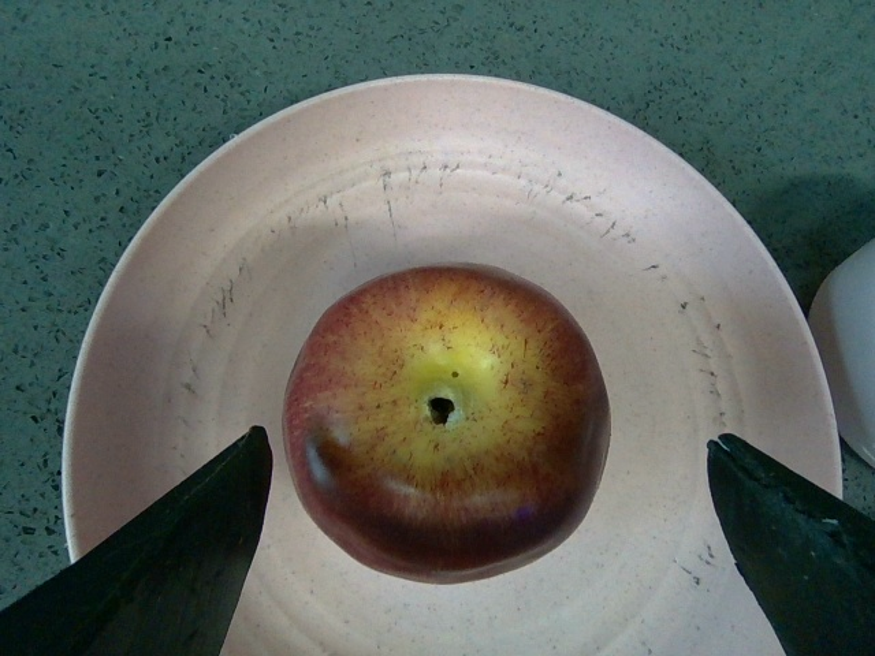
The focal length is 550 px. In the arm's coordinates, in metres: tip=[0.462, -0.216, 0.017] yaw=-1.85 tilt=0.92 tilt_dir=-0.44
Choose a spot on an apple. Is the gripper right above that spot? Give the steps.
Apple: pixel (447, 416)
Going straight down, the gripper lands at: (479, 452)
Error right in the picture: about -0.005 m
Error up in the picture: about 0.008 m
Picture right, in the arm's axes = (cos(yaw), sin(yaw)) = (cos(-1.85), sin(-1.85)) = (-0.276, -0.961)
Picture up, in the arm's axes = (-sin(yaw), cos(yaw)) = (0.961, -0.276)
Move = error right * picture right + error up * picture up = -0.005 * (-0.276, -0.961) + 0.008 * (0.961, -0.276) = (0.009, 0.003) m
Goal = tip + move = (0.462, -0.216) + (0.009, 0.003) = (0.471, -0.213) m
Distance to move = sqrt(0.009^2 + 0.003^2) = 0.009 m
Lined up (within 0.02 m)? 0.009 < 0.02, so yes
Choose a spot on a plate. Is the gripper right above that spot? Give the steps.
Plate: pixel (375, 178)
Going straight down, the gripper lands at: (479, 452)
Error right in the picture: about -0.018 m
Error up in the picture: about 0.104 m
Picture right, in the arm's axes = (cos(yaw), sin(yaw)) = (cos(-1.85), sin(-1.85)) = (-0.276, -0.961)
Picture up, in the arm's axes = (-sin(yaw), cos(yaw)) = (0.961, -0.276)
Move = error right * picture right + error up * picture up = -0.018 * (-0.276, -0.961) + 0.104 * (0.961, -0.276) = (0.105, -0.011) m
Goal = tip + move = (0.462, -0.216) + (0.105, -0.011) = (0.567, -0.227) m
Distance to move = sqrt(0.105^2 + (-0.011)^2) = 0.106 m
Lined up (within 0.02 m)? 0.106 >= 0.02, so no
